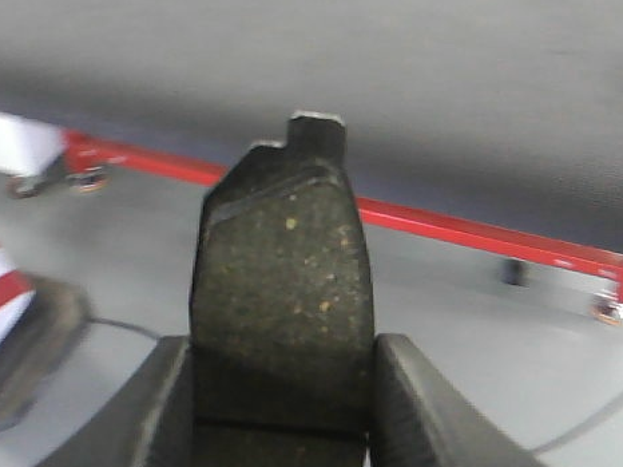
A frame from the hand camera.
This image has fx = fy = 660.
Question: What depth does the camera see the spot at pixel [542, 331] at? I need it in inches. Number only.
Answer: 58.3

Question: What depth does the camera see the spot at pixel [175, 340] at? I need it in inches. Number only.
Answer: 4.8

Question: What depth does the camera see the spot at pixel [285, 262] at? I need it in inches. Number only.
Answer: 4.9

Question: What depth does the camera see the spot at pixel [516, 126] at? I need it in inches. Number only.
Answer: 20.9

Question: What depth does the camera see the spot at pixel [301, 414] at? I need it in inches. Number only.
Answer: 4.9

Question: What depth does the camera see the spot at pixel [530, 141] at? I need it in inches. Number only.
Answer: 20.6

